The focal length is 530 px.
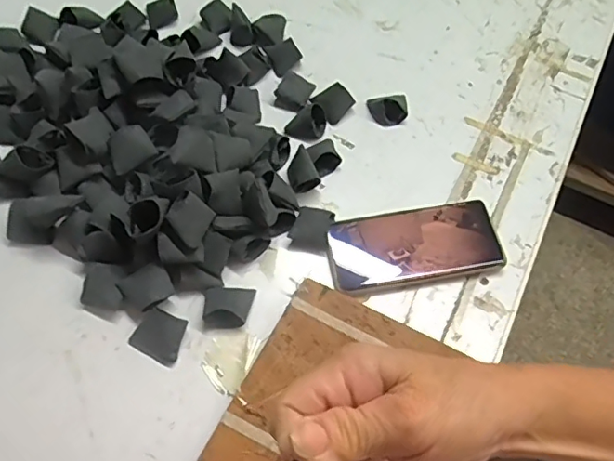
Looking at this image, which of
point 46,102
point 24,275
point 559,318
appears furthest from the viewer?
point 559,318

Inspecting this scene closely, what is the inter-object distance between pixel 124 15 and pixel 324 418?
1.895 ft

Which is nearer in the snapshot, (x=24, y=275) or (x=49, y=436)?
(x=49, y=436)

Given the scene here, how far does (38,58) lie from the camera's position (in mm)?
592

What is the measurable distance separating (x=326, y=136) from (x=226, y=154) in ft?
0.431

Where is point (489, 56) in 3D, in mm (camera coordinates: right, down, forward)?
(225, -214, 641)

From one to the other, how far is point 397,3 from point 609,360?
0.997 m

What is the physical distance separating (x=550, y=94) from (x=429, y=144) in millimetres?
170

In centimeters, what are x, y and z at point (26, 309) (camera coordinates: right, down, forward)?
(-24.0, 6.7, 47.2)

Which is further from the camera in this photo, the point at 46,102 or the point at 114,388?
the point at 46,102

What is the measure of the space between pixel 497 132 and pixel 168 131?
0.348 meters

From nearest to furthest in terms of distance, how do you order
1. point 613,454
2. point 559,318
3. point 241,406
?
point 613,454 → point 241,406 → point 559,318

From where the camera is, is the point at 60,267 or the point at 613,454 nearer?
the point at 613,454

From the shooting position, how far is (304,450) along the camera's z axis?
0.208m

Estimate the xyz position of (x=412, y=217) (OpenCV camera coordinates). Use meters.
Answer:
(0.103, -0.013, 0.511)

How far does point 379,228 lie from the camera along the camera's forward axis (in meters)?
0.502

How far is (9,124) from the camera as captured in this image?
558 mm

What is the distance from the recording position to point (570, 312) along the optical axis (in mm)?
1273

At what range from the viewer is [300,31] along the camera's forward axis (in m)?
0.657

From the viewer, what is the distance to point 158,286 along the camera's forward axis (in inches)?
17.95

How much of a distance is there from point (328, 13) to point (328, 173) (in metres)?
0.245

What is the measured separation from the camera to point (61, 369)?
446 mm

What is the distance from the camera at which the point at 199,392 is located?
440 mm
